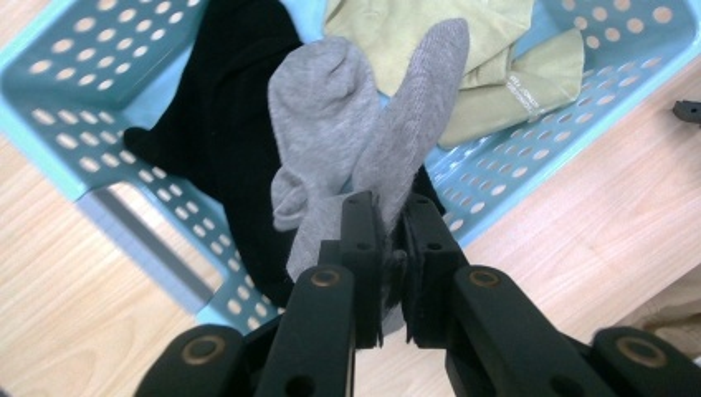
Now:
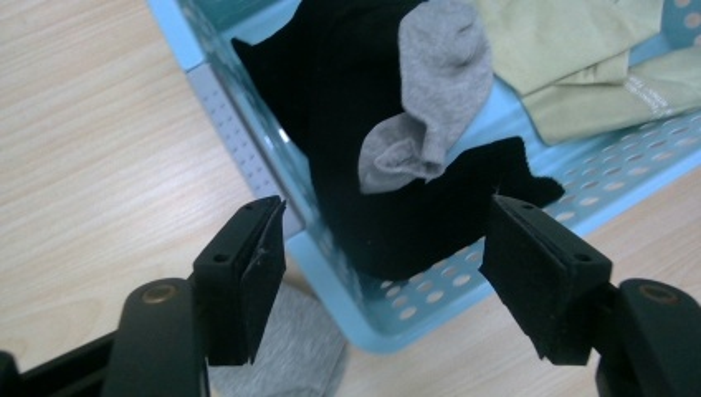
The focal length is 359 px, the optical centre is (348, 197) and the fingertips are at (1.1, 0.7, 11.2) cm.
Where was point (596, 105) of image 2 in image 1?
[481, 107]
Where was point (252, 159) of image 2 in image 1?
[158, 270]
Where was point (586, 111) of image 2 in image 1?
[473, 115]
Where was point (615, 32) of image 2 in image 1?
[489, 35]
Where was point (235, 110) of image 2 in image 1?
[125, 224]
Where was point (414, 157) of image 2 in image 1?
[305, 204]
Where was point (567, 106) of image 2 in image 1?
[458, 112]
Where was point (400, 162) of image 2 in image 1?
[296, 209]
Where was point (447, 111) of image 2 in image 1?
[332, 153]
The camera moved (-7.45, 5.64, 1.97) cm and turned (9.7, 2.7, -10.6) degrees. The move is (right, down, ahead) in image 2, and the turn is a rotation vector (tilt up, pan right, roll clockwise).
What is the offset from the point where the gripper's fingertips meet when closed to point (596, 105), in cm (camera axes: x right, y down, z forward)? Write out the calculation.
Same point in image 1: (481, 107)
Lens distortion: small
Without the rotation = (481, 107) rotated by (-9.7, -2.7, 10.6) degrees = (468, 193)
Shift in x = 468 - 596 = -128 px
Pixels from centre = 468 - 348 = 120 px
Depth = (focal length * move right - pixels from centre * move ahead) / shift = (359 * (-7.45) - 120 * 1.97) / (-128) = (-2674.55 - 236.4) / (-128) = -2910.95 / (-128) = 22.7 cm
Right of the camera = (x - centre x) * depth / focal length = (596 - 348) * 22.7 / 359 = 15.7 cm
Down from the camera = (y - centre y) * depth / focal length = (105 - 197) * 22.7 / 359 = -5.8 cm
Offset = (right, down, depth) - fingertips = (15.7, -5.8, 22.7) - (1.1, 0.7, 11.2) = (14.6, -6.5, 11.5) cm
Would the fingertips close on that exact spot? no
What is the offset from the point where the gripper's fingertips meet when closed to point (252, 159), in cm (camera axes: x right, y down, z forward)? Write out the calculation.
Same point in image 1: (158, 270)
Lens distortion: small
Without the rotation = (158, 270) rotated by (-9.7, -2.7, 10.6) degrees = (110, 297)
Shift in x = 110 - 252 = -142 px
Pixels from centre = 110 - 348 = -238 px
Depth = (focal length * move right - pixels from centre * move ahead) / shift = (359 * (-7.45) - (-238) * 1.97) / (-142) = (-2674.55 - (-468.86)) / (-142) = -2205.69 / (-142) = 15.5 cm
Right of the camera = (x - centre x) * depth / focal length = (252 - 348) * 15.5 / 359 = -4.1 cm
Down from the camera = (y - centre y) * depth / focal length = (159 - 197) * 15.5 / 359 = -1.6 cm
Offset = (right, down, depth) - fingertips = (-4.1, -1.6, 15.5) - (1.1, 0.7, 11.2) = (-5.2, -2.3, 4.3) cm
Would the fingertips close on that exact spot? no
